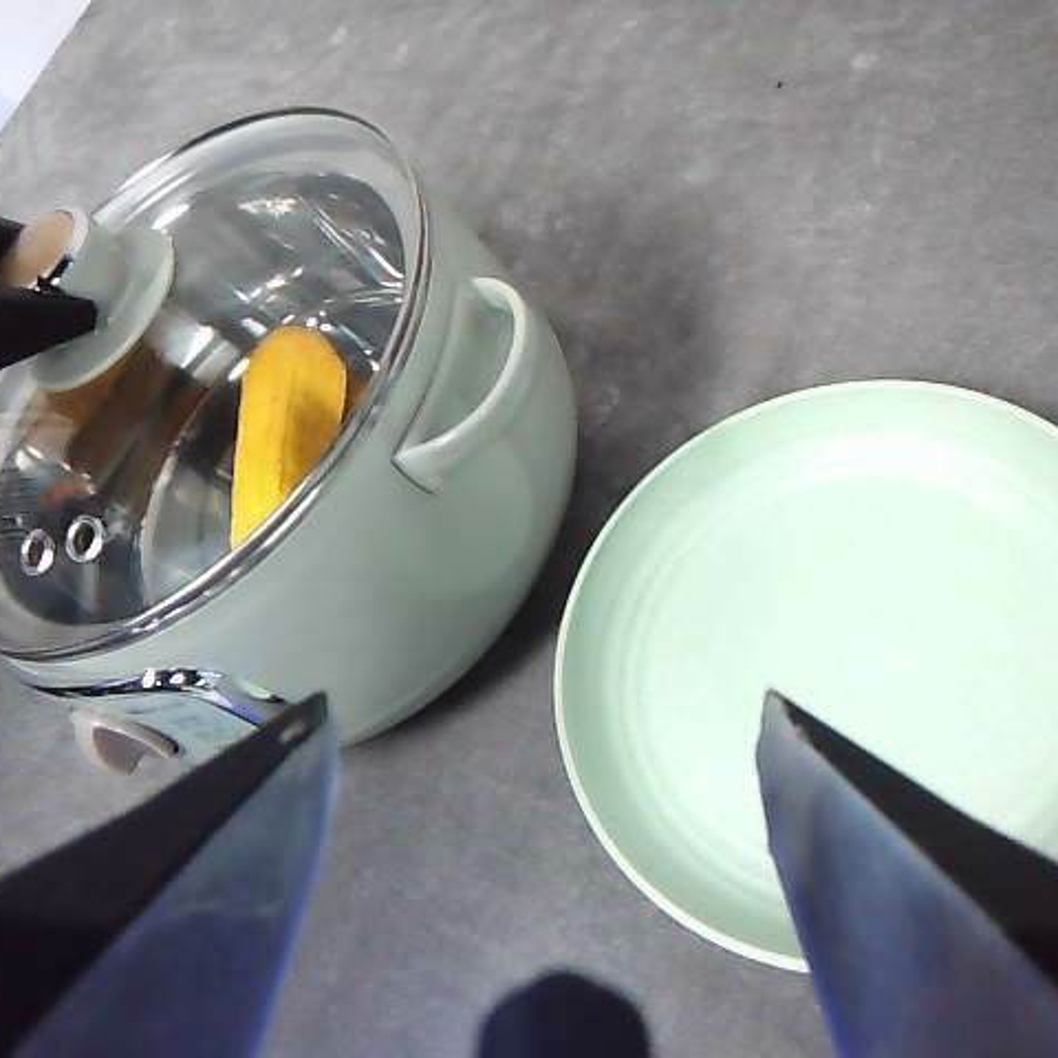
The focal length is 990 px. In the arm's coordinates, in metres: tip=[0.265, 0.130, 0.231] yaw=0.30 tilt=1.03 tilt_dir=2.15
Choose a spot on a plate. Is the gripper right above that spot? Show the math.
Plate: pixel (887, 662)
Going straight down, the gripper lands at: (845, 997)
Error right in the picture ≈ 0.033 m
Error up in the picture ≈ 0.099 m
Picture right, in the arm's axes = (cos(yaw), sin(yaw)) = (cos(0.30), sin(0.30)) = (0.955, 0.296)
Picture up, in the arm's axes = (-sin(yaw), cos(yaw)) = (-0.296, 0.955)
Move = error right × picture right + error up × picture up = 0.033 × (0.955, 0.296) + 0.099 × (-0.296, 0.955) = (0.002, 0.104) m
New position = tip + move = (0.265, 0.130) + (0.002, 0.104) = (0.267, 0.234) m
Distance to move = √(0.002² + 0.104²) = 0.104 m
Lined up (within 0.02 m)? 0.104 ≥ 0.02, so no
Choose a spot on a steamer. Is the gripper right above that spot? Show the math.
Steamer: pixel (441, 552)
Going straight down, the gripper lands at: (845, 997)
Error right in the picture ≈ -0.103 m
Error up in the picture ≈ 0.134 m
Picture right, in the arm's axes = (cos(yaw), sin(yaw)) = (cos(0.30), sin(0.30)) = (0.955, 0.296)
Picture up, in the arm's axes = (-sin(yaw), cos(yaw)) = (-0.296, 0.955)
Move = error right × picture right + error up × picture up = -0.103 × (0.955, 0.296) + 0.134 × (-0.296, 0.955) = (-0.138, 0.097) m
New position = tip + move = (0.265, 0.130) + (-0.138, 0.097) = (0.127, 0.227) m
Distance to move = √((-0.138)² + 0.097²) = 0.169 m
Lined up (within 0.02 m)? 0.169 ≥ 0.02, so no
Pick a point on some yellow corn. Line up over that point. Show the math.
Yellow corn: pixel (289, 433)
Going straight down, the gripper lands at: (845, 997)
Error right in the picture ≈ -0.171 m
Error up in the picture ≈ 0.202 m
Picture right, in the arm's axes = (cos(yaw), sin(yaw)) = (cos(0.30), sin(0.30)) = (0.955, 0.296)
Picture up, in the arm's axes = (-sin(yaw), cos(yaw)) = (-0.296, 0.955)
Move = error right × picture right + error up × picture up = -0.171 × (0.955, 0.296) + 0.202 × (-0.296, 0.955) = (-0.223, 0.142) m
New position = tip + move = (0.265, 0.130) + (-0.223, 0.142) = (0.042, 0.272) m
Distance to move = √((-0.223)² + 0.142²) = 0.264 m
Lined up to begin with (within 0.02 m)? 0.264 ≥ 0.02, so no
